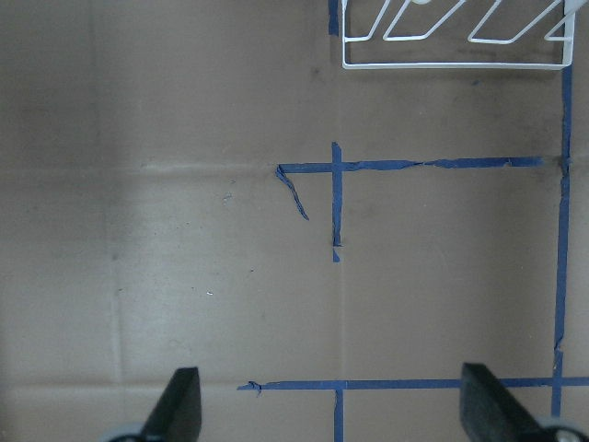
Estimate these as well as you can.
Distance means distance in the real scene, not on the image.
<question>Please estimate how far the point at column 572, row 215 lies from the point at column 568, row 211. Use a full sentence.</question>
<answer>The estimated distance from the point at column 568, row 211 to the point at column 572, row 215 is 0.7 cm.</answer>
<question>Give me the range from the camera to the point at column 122, row 72. Use a full sentence.</question>
<answer>In camera coordinates, the point at column 122, row 72 has a depth of 45.2 cm.</answer>
<question>How far apart, point to point, are the point at column 166, row 262 and the point at column 317, row 425? Use a full sentence.</question>
<answer>In the real scene, the point at column 166, row 262 and the point at column 317, row 425 are separated by 25.0 cm, point to point.</answer>
<question>Let me check the distance from the point at column 420, row 110 to the point at column 122, row 72. Use a full sentence.</question>
<answer>The real-world distance between the point at column 420, row 110 and the point at column 122, row 72 is approximately 31.5 cm.</answer>
<question>What distance is the point at column 166, row 262 from the camera at? Use a full sentence.</question>
<answer>The camera depth at the point at column 166, row 262 is 47.0 cm.</answer>
<question>please estimate depth for the point at column 225, row 284
Use a full sentence.</question>
<answer>In this image, the depth of the point at column 225, row 284 is roughly 47.1 cm.</answer>
